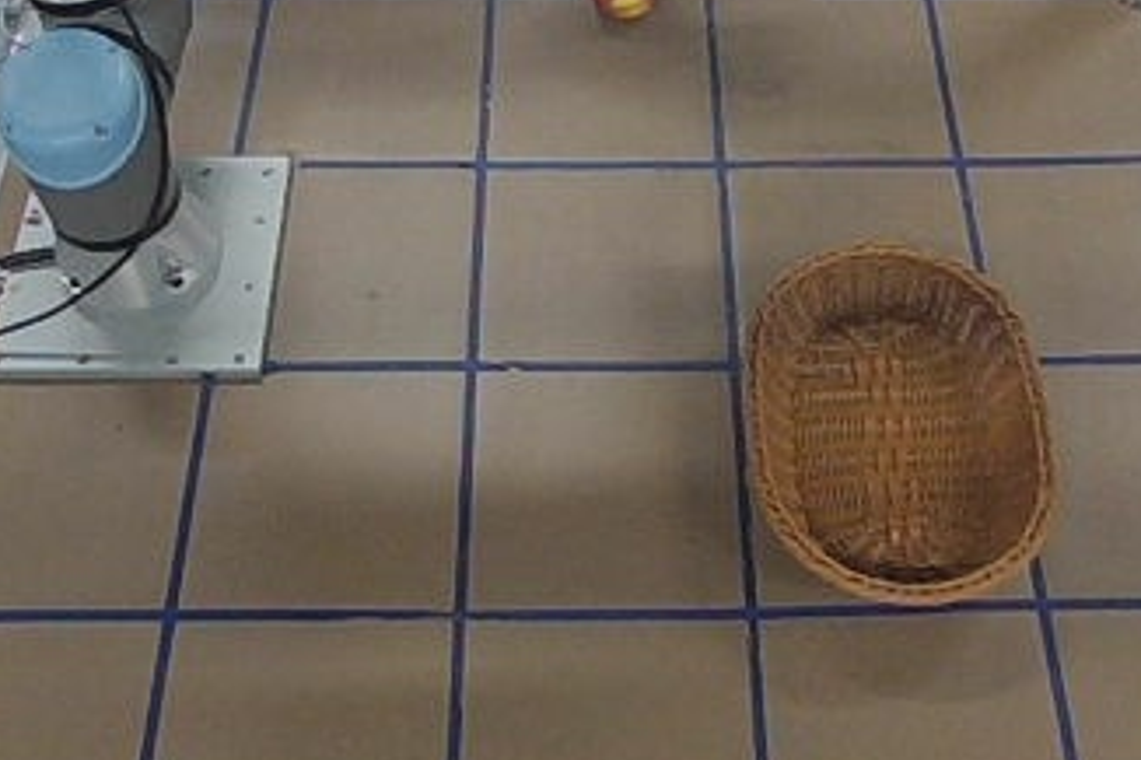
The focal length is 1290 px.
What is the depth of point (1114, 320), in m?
1.20
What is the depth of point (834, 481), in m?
1.11
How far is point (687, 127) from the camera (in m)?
1.33
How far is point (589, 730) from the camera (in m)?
1.02
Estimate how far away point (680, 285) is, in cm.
122.4
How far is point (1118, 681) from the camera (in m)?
1.03
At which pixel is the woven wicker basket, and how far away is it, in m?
(904, 397), 1.142 m
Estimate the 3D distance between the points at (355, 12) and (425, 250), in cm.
33.1
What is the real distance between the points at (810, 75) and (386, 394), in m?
0.57
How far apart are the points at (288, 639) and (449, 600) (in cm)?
13.4
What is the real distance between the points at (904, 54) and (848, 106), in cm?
9.7
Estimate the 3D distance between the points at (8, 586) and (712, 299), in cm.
66.6
